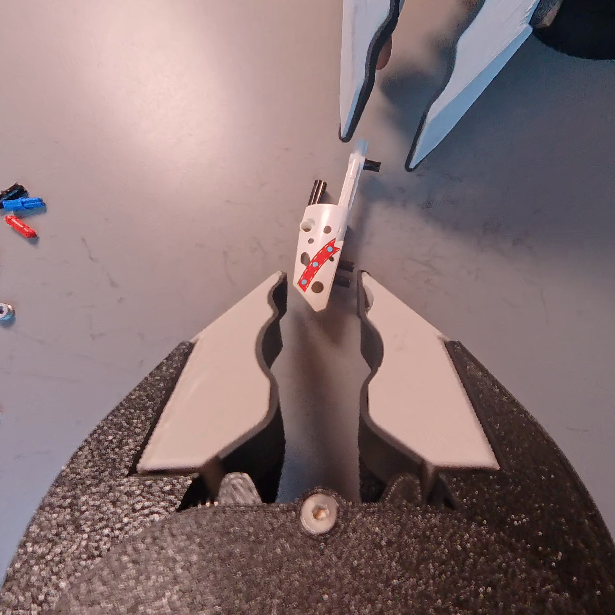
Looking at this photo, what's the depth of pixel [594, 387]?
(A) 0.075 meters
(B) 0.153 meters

(B)

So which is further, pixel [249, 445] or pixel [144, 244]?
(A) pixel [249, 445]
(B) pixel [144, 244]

(B)

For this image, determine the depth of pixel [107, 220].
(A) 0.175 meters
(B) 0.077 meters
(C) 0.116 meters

(A)

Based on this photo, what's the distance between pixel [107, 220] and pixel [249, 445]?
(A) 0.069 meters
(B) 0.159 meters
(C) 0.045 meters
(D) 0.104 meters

(B)

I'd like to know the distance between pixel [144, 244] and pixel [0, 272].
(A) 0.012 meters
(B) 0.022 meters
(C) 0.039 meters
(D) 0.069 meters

(D)

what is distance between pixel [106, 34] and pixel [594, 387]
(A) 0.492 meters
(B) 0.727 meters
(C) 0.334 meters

(C)

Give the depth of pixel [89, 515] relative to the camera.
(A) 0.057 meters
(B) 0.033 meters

(A)

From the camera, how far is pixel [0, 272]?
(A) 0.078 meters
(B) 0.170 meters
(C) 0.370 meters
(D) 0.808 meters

(B)

